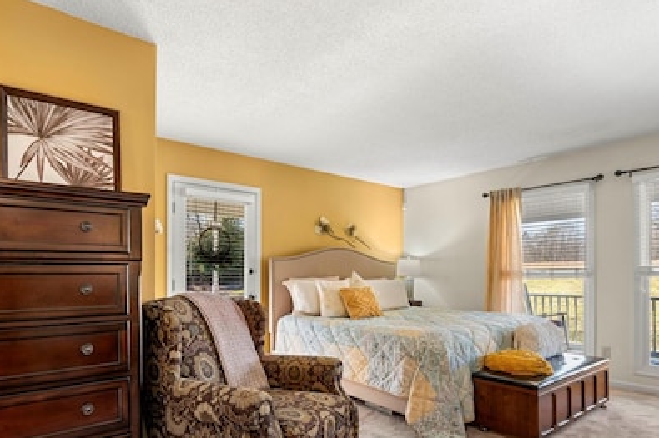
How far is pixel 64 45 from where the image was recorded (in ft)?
7.28

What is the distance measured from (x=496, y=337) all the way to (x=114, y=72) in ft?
10.9

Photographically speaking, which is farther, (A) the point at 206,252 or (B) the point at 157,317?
(A) the point at 206,252

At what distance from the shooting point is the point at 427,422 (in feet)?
8.77

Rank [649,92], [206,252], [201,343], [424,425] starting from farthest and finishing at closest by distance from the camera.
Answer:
1. [206,252]
2. [649,92]
3. [424,425]
4. [201,343]

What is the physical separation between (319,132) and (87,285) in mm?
2739

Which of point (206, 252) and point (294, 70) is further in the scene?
point (206, 252)

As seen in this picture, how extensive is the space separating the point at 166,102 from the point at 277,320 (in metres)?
2.46

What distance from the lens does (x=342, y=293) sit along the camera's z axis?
13.5 ft

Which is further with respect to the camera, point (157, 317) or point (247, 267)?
point (247, 267)

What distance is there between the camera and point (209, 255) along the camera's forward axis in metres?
4.21

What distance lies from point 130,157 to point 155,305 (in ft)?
2.98

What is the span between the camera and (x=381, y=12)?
2242 mm

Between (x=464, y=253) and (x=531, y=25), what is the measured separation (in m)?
3.60

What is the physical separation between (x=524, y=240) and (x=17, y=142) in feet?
16.2

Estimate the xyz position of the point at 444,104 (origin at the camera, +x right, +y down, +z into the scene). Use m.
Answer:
(0.90, -0.88, 3.38)

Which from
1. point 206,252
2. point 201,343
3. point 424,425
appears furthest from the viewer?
point 206,252

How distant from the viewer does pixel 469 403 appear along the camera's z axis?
2839mm

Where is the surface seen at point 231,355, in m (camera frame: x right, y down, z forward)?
(-0.56, 0.79, 2.17)

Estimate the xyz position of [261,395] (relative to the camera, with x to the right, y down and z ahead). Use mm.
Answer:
(-296, 763, 1617)

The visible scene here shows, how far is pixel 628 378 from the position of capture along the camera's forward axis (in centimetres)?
398

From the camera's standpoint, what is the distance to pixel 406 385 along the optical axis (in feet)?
9.38

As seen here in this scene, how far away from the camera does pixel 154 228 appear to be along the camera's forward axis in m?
2.49
